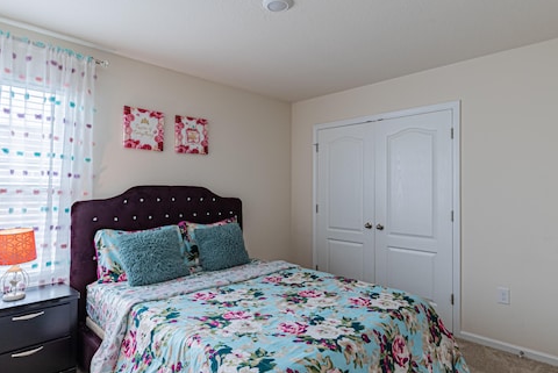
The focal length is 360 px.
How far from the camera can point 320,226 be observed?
4309 mm

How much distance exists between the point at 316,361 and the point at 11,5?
8.90 ft

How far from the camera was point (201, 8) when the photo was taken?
2.24 metres

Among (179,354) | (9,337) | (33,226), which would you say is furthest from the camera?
(33,226)

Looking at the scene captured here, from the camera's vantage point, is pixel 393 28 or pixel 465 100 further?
pixel 465 100

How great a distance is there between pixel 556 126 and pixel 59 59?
3.74 metres

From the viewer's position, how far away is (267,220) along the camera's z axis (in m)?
4.28

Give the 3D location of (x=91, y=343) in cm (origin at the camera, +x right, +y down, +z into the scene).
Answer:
(-126, 105, 237)

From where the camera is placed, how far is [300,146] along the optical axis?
452cm

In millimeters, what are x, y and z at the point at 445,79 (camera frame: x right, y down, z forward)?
(1514, -974, 3291)

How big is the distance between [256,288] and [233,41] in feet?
6.07

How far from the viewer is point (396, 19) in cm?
240

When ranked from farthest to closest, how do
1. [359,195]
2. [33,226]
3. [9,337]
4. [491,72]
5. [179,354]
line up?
[359,195]
[491,72]
[33,226]
[9,337]
[179,354]

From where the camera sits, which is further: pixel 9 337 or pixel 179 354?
pixel 9 337

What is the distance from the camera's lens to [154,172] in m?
3.22

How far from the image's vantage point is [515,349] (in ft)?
9.49

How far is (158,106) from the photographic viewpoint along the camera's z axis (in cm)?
326

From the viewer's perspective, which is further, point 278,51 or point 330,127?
point 330,127

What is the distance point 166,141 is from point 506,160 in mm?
2930

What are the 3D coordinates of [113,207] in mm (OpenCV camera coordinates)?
(-1348, 169, 2870)

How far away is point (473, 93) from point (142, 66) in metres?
2.91

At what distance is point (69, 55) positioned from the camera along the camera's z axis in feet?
8.69

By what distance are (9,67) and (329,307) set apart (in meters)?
2.63
